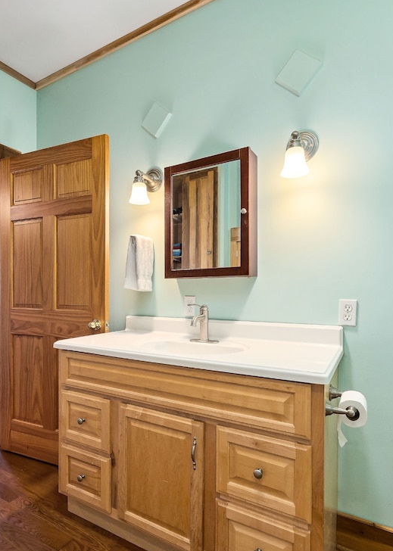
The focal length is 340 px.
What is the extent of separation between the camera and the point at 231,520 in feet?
3.68

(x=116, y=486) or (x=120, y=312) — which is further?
(x=120, y=312)

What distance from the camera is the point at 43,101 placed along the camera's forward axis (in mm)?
2537

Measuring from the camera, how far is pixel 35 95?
8.42 feet

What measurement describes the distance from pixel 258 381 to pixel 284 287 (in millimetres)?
655

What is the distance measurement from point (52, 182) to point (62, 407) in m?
1.34

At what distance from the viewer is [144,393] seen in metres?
1.33

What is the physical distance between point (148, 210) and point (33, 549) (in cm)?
171

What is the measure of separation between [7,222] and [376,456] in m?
2.50

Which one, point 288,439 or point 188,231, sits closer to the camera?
point 288,439

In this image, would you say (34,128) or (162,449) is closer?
(162,449)

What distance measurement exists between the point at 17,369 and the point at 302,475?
1.93 m

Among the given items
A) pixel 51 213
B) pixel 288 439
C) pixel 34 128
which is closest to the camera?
pixel 288 439

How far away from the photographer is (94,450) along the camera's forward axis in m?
1.47

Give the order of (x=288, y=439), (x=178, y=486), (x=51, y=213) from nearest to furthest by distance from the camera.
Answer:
(x=288, y=439), (x=178, y=486), (x=51, y=213)

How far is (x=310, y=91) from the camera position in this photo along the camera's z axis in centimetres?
158

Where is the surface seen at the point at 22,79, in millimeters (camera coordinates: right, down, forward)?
(-1270, -1423, 2464)

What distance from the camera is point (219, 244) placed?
5.64ft

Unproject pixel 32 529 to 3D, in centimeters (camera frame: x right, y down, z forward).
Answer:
(-74, 114, 147)

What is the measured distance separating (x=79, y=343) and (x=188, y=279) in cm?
68

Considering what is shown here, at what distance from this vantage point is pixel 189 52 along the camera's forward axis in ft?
6.29

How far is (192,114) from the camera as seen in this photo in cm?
189

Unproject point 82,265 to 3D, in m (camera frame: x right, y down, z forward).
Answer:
(-0.67, -0.06, 1.97)
